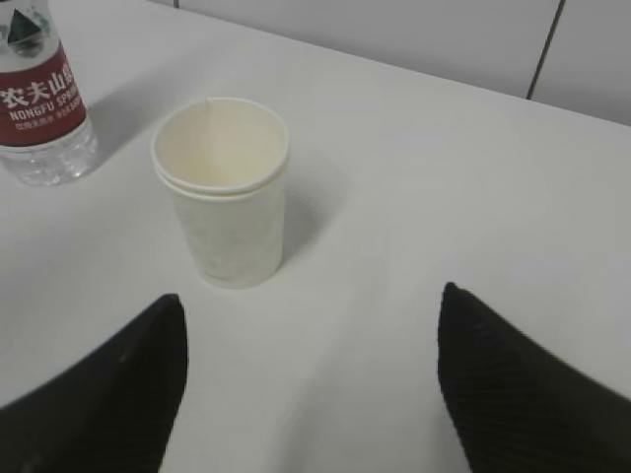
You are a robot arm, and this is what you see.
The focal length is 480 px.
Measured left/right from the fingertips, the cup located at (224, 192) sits 4 cm left.
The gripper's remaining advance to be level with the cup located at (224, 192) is 10 cm.
